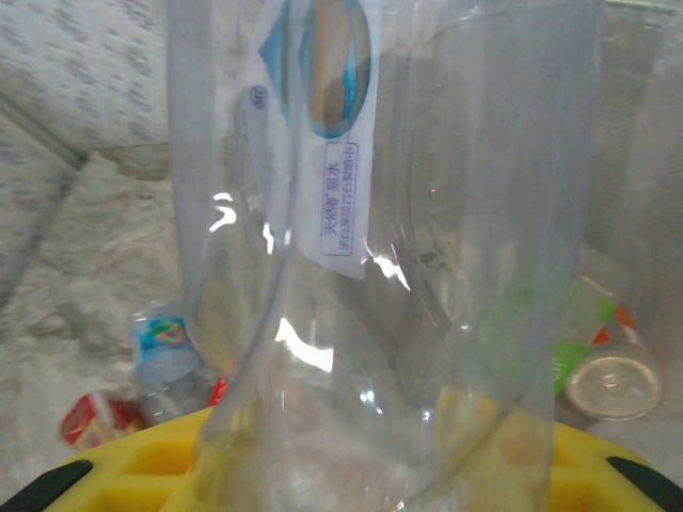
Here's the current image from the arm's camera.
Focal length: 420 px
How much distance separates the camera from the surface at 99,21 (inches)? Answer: Approximately 21.2 in
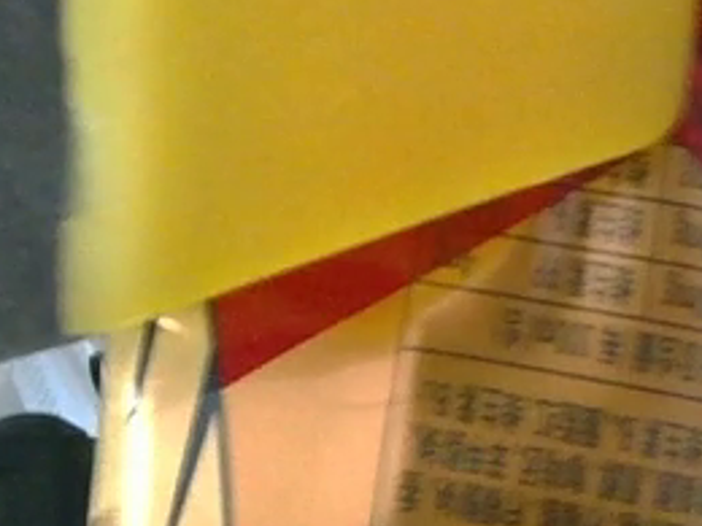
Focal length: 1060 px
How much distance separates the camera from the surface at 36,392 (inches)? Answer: Approximately 18.3 in
